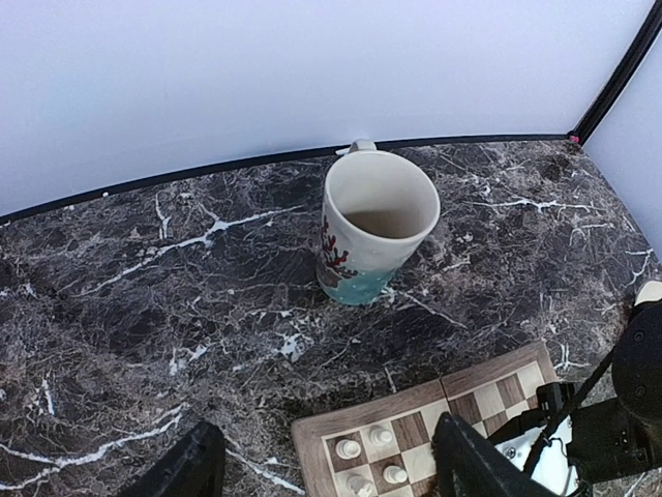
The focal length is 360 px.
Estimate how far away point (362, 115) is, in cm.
47.5
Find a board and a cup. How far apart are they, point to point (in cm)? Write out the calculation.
Board: at (490, 392), depth ≈ 30.4 cm
Cup: at (380, 207), depth ≈ 32.9 cm
Gap in the image plane ≈ 21.2 cm
Depth gap = 32.9 − 30.4 = 2.5 cm
Straight-line distance = √(gap in the image plane² + depth gap²) = √(21.2² + 2.5²) = 21.3 cm
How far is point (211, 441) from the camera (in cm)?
8.0
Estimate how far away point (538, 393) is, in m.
0.19
